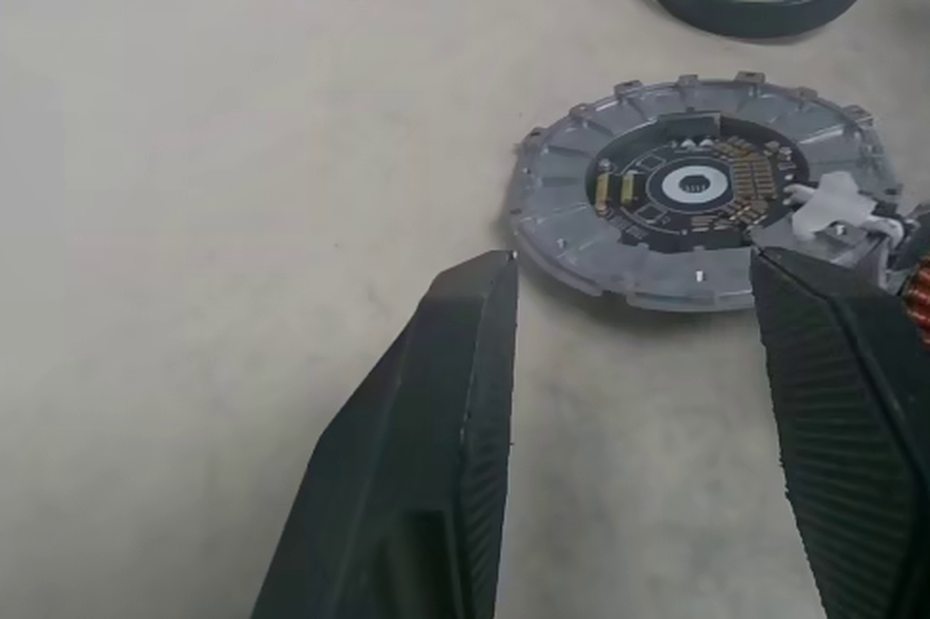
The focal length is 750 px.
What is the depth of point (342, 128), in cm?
19.4
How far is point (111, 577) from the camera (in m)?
0.11
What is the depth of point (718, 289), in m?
0.13
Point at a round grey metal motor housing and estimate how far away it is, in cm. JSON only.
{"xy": [642, 199], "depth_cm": 16.1}
